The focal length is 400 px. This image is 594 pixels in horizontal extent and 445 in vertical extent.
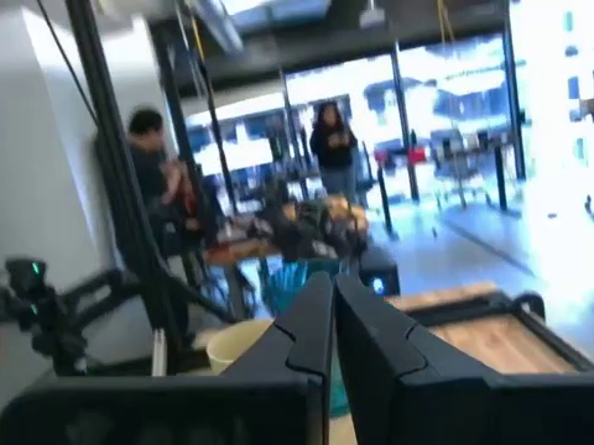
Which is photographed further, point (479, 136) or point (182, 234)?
point (479, 136)

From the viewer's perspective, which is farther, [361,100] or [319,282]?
[361,100]

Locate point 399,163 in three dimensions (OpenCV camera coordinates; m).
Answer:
(1.250, -0.719, 4.924)

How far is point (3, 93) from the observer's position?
3.342 metres

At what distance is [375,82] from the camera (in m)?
4.784

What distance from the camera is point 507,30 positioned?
451.9 centimetres

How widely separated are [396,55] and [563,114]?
1.999 m

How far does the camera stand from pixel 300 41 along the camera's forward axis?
475.0cm

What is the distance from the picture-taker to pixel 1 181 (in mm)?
3452

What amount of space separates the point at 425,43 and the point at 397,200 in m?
1.861

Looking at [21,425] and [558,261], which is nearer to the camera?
[21,425]

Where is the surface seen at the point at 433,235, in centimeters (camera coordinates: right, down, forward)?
(152.9, 14.5, 449.1)

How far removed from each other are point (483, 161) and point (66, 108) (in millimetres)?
4468

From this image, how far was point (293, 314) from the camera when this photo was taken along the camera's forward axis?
3.11 inches

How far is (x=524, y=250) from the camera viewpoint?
11.708ft

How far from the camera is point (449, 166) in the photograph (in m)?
4.871

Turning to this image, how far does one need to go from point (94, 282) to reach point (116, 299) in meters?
0.076

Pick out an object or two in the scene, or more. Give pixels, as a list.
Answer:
- tumbler (302, 281)
